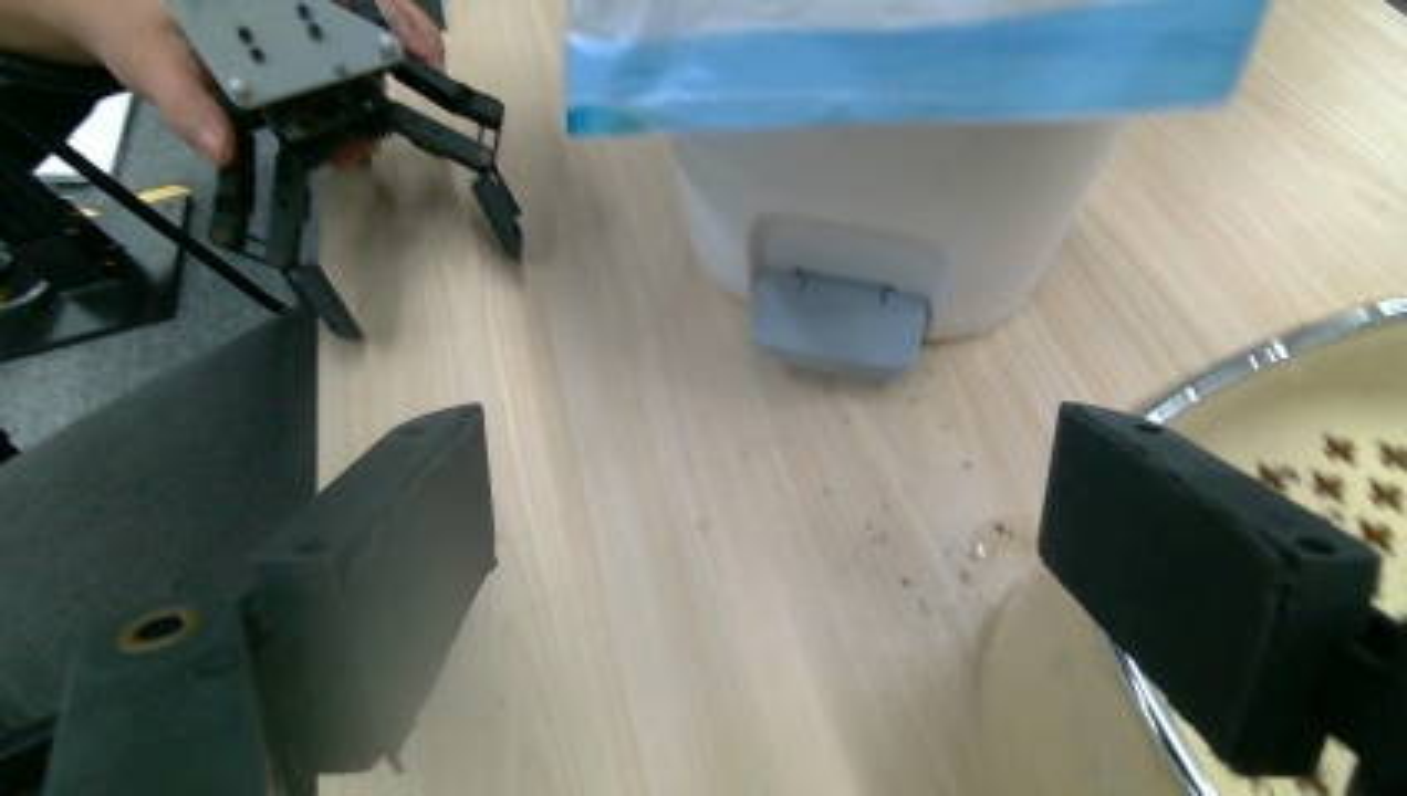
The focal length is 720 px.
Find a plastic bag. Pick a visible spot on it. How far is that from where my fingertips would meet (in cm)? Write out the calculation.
Where the fingertips would meet: pixel (759, 439), depth ≈ 11.2 cm
Plastic bag: pixel (681, 64), depth ≈ 16.8 cm
Ahead = object depth − fingertip depth = 16.8 − 11.2 = 5.6 cm
Right of the fingertips ≈ -1.4 cm
Down from the fingertips ≈ -8.4 cm
Straight-line distance = √(ahead² + right² + down²) = √(5.6² + (-1.4)² + (-8.4)²) = 10.2 cm
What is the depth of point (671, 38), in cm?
16.5
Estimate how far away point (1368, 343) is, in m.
0.155
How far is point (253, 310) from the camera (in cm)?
123.8
